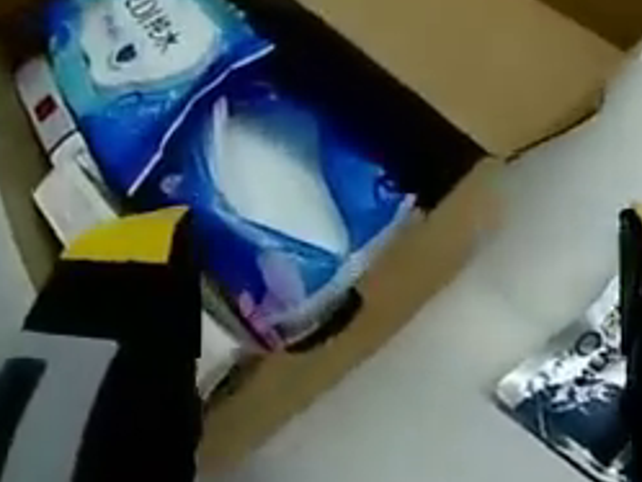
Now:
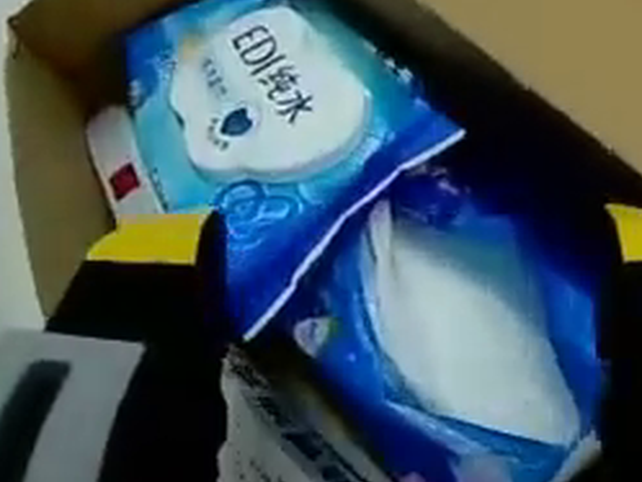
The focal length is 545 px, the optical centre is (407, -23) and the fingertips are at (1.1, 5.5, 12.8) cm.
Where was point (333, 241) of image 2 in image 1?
[187, 118]
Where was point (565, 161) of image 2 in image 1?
[349, 71]
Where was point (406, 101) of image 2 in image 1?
[239, 29]
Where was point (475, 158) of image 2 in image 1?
[289, 70]
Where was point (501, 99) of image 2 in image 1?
[309, 31]
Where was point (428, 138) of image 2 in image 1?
[251, 49]
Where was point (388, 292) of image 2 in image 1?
[222, 152]
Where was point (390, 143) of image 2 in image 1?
[228, 56]
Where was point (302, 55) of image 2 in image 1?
[175, 8]
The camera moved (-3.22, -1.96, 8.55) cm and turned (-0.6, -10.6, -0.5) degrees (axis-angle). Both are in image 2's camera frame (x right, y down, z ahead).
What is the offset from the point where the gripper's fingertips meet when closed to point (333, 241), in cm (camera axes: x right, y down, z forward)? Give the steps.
Same point in image 1: (187, 118)
Lens distortion: large, but it mostly cancels out here
Corrected for the turn = (187, 118) rotated by (0.6, 10.6, 0.5) degrees = (297, 103)
Disparity in y = 103 - 241 = -138 px
Pixels from centre = 103 - (-23) = 126 px
Depth = (focal length * move down - pixels from centre * move ahead) / disparity = (545 * (-1.96) - 126 * 8.55) / (-138) = (-1068.2 - 1077.3) / (-138) = -2145.5 / (-138) = 15.5 cm
Right of the camera ≈ -2.3 cm
Down from the camera ≈ 8.2 cm
Offset = (right, down, depth) - fingertips = (-2.3, 8.2, 15.5) - (1.1, 5.5, 12.8) = (-3.4, 2.7, 2.7) cm
Would closing now pinch that exact spot? no
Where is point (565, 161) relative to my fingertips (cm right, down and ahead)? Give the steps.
Same point in image 1: (349, 71)
Lens distortion: too large to triangulate
Depth by eye ≈ 13.8 cm
Right of the camera ≈ 4.3 cm
Down from the camera ≈ 5.0 cm
Offset = (right, down, depth) - fingertips = (4.3, 5.0, 13.8) - (1.1, 5.5, 12.8) = (3.2, -0.5, 1.0) cm
Would closing now pinch that exact spot? maybe
